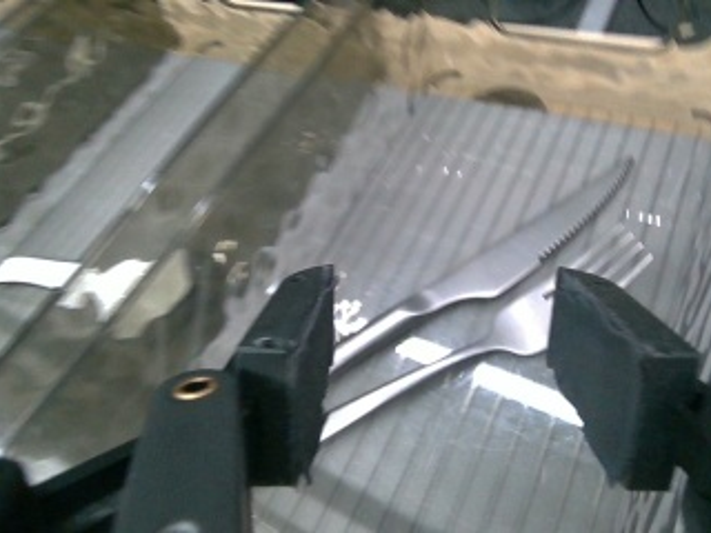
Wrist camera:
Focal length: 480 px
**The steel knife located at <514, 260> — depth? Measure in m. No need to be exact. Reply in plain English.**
The steel knife located at <514, 260> sits about 0.20 m away.

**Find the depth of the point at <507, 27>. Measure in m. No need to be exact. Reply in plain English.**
It's 0.24 m away.

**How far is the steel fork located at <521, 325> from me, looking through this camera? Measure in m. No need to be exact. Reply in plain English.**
It's about 0.19 m away.

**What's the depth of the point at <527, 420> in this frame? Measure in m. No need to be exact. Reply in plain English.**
The depth is 0.17 m.

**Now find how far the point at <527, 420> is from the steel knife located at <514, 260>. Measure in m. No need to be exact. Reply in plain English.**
0.07 m or so.

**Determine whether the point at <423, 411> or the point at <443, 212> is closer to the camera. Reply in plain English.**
The closer one is the point at <423, 411>.

